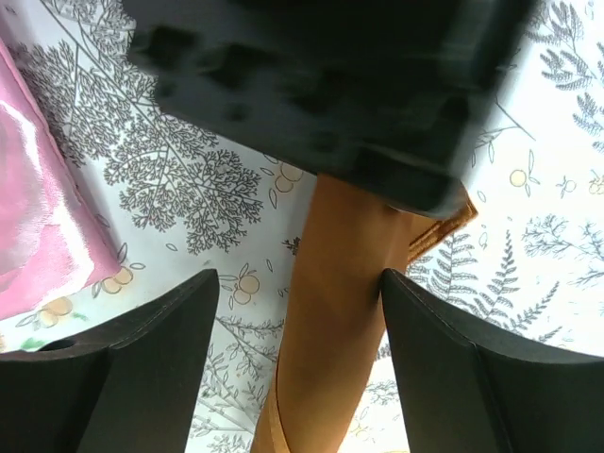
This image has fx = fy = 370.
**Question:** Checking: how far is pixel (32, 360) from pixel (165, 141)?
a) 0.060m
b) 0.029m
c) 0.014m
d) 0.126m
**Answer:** d)

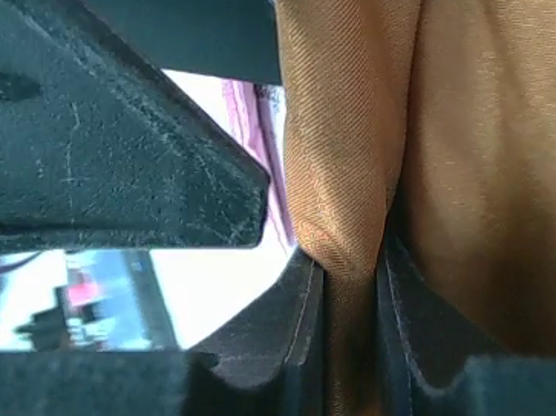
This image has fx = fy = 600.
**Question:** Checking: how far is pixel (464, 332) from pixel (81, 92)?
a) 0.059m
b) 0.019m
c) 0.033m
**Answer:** a)

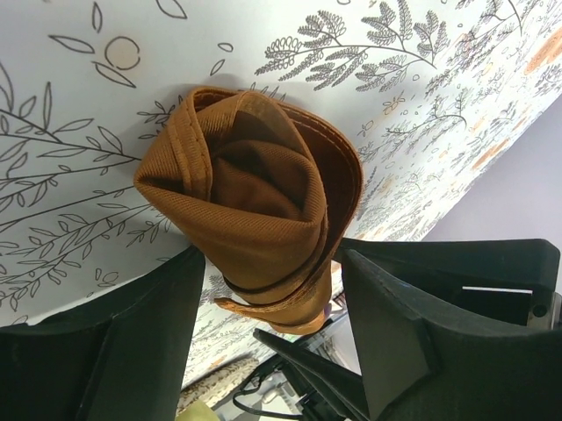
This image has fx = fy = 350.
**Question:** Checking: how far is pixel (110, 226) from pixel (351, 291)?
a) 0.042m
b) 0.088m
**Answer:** b)

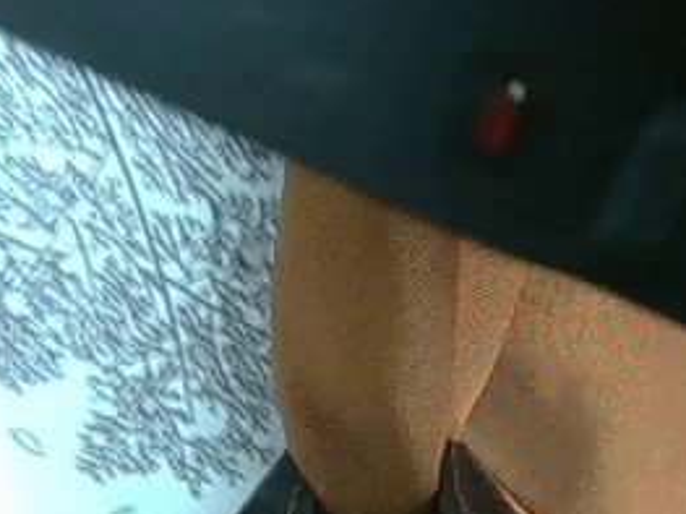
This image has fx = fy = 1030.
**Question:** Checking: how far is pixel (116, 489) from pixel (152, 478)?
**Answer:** 0.006m

